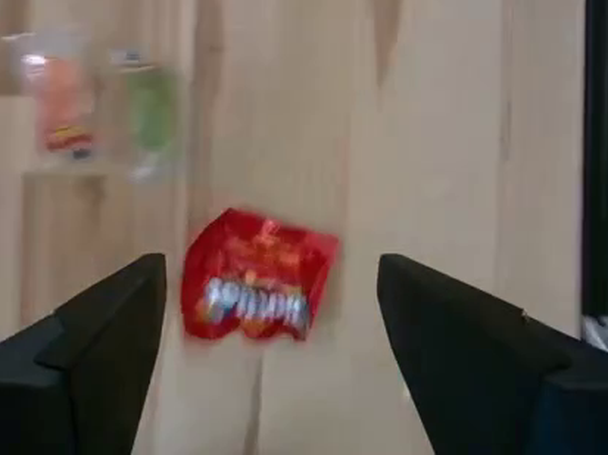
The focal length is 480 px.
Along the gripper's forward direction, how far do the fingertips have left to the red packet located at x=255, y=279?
about 12.0 centimeters
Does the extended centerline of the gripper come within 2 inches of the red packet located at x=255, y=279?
no
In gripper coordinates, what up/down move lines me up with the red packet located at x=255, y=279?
7.0 centimeters down
